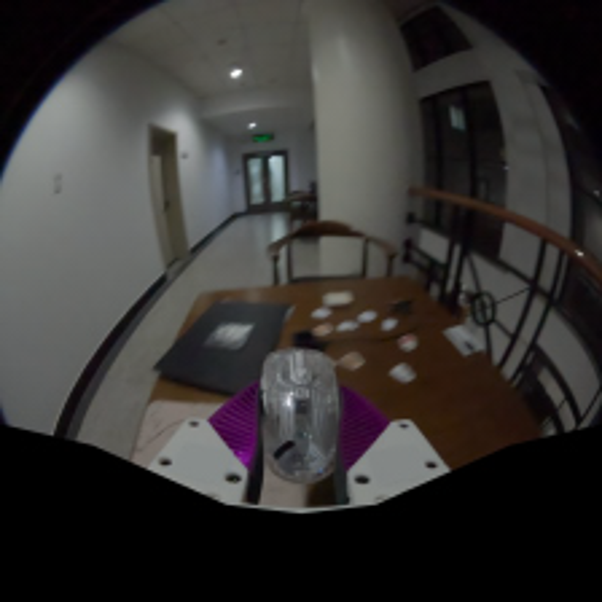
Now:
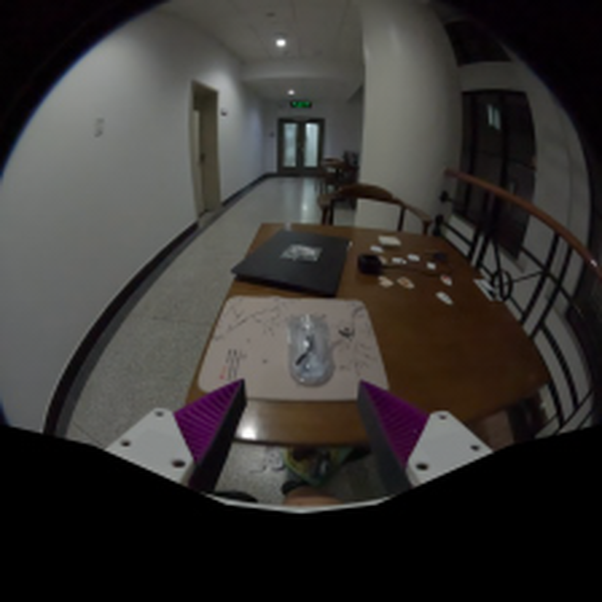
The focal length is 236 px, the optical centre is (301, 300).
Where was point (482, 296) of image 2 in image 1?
[455, 354]
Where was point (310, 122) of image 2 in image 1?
[274, 154]
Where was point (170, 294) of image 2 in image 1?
[142, 354]
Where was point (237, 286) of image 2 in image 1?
[161, 386]
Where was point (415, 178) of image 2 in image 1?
[376, 205]
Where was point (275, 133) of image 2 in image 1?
[240, 170]
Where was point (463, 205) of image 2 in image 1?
[434, 217]
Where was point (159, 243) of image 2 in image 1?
[128, 300]
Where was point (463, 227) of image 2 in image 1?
[436, 242]
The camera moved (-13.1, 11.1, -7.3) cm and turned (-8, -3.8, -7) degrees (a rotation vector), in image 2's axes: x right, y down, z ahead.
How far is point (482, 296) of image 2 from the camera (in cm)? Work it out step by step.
Same point in image 1: (455, 354)
Lens distortion: too large to triangulate
Depth by eye ~ 48.8 cm
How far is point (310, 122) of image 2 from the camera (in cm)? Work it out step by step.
Same point in image 1: (274, 154)
Lens distortion: too large to triangulate
Depth by eye ~ 539.1 cm
